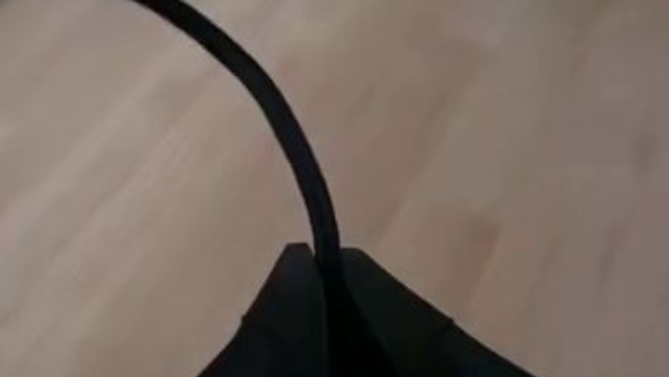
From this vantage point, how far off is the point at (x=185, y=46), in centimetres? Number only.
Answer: 35
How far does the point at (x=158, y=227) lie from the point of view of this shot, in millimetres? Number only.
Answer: 274
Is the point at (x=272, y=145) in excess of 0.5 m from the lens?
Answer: nope
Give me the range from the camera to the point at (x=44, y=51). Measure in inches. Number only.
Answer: 14
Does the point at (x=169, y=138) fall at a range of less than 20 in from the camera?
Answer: yep
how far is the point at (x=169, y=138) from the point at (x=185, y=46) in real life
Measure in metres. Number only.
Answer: 0.07
